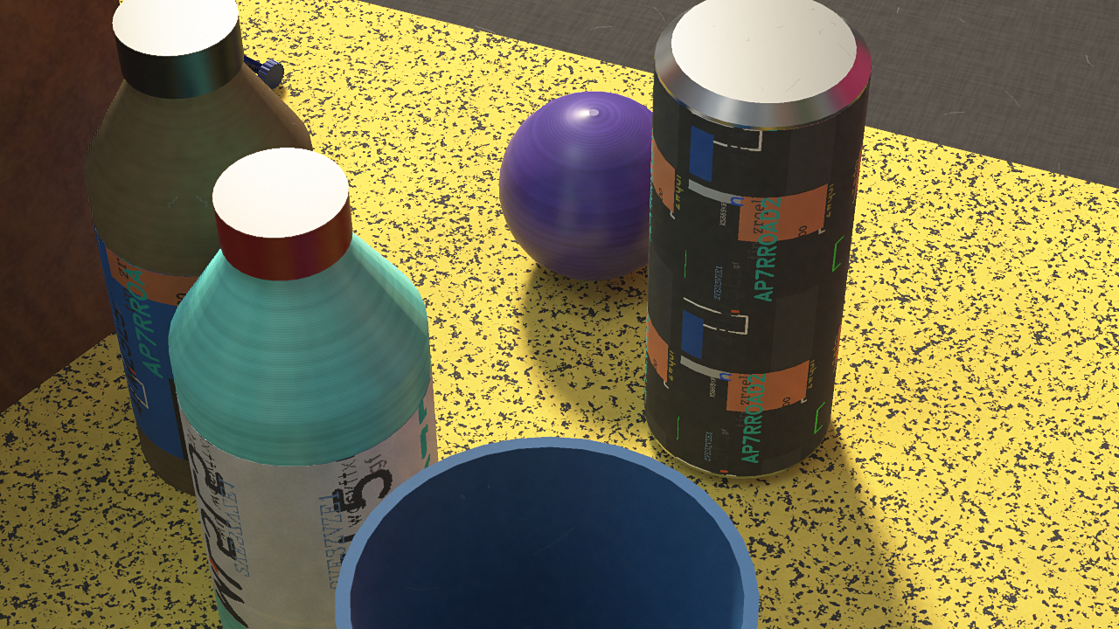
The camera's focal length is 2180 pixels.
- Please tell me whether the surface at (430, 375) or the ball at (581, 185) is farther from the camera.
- The ball at (581, 185) is further away.
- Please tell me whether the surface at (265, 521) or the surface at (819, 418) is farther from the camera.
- The surface at (819, 418) is further away.
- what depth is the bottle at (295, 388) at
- I'd say 48.9 centimetres.
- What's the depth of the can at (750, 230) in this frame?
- About 53.8 centimetres.
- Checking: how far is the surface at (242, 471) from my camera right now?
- About 50.6 centimetres.
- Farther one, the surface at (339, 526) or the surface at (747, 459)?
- It's the surface at (747, 459).
